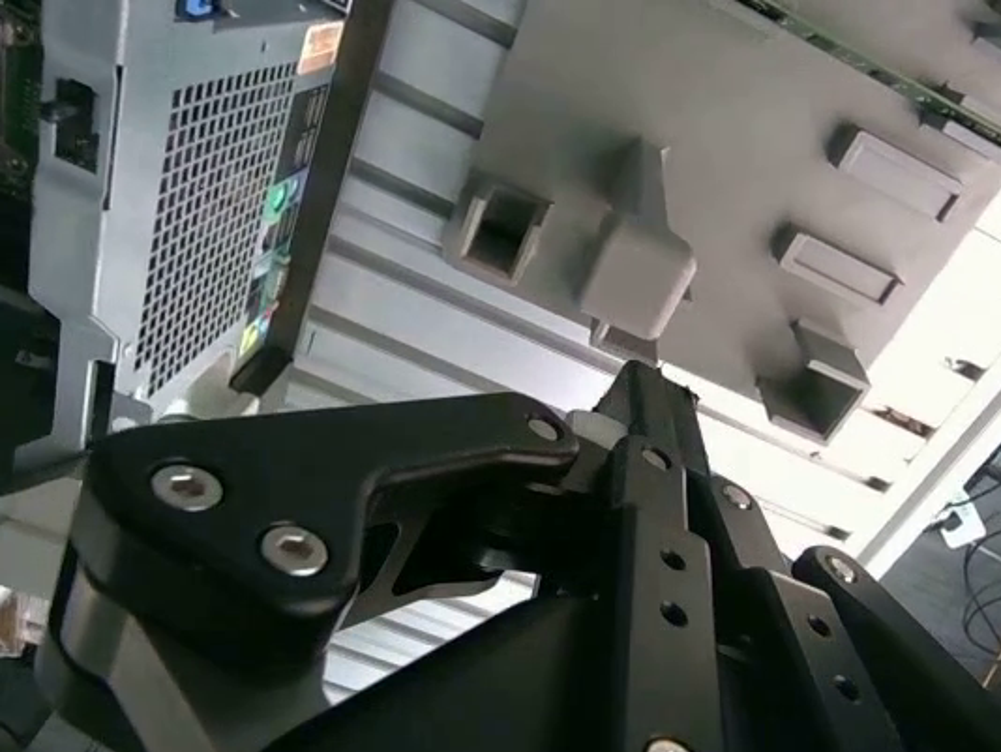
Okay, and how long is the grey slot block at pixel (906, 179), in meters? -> About 0.057 m.
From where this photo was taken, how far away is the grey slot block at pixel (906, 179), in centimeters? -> Estimated at 31.7 cm.
